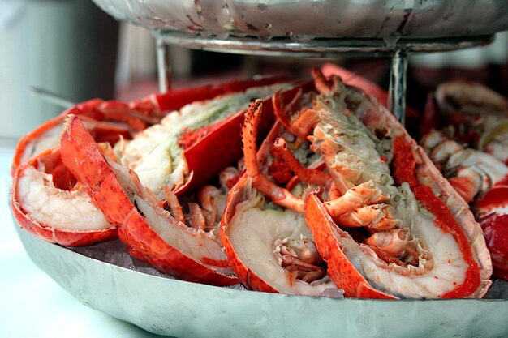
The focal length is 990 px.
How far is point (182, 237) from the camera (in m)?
0.661
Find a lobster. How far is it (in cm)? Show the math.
Location: (363, 199)
Edges: (251, 112), (484, 292)
Apparent span = √((484 - 251)² + (292 - 112)²) = 294 px
True span ≈ 20.3 cm
Distance = focal length × true span / apparent span = 990 × 20.3 / 294 = 68.4 cm
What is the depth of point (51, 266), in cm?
69.3
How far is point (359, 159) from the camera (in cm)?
68.7
